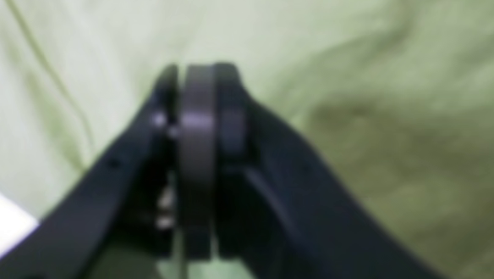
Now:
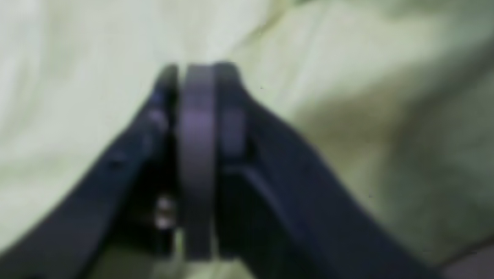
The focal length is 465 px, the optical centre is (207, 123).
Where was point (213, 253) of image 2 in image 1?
on the gripper
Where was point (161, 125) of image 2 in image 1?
on the gripper
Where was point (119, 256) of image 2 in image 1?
on the gripper
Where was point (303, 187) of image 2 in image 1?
on the gripper
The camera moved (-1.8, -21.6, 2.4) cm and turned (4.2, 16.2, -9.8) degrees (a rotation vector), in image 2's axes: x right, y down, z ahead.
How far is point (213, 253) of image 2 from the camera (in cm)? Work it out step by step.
In image 1: it moves with the camera, so can't triangulate
Depth ~ 9.7 cm
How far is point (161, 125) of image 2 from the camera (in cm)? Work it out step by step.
In image 1: it moves with the camera, so can't triangulate
Depth ~ 9.2 cm
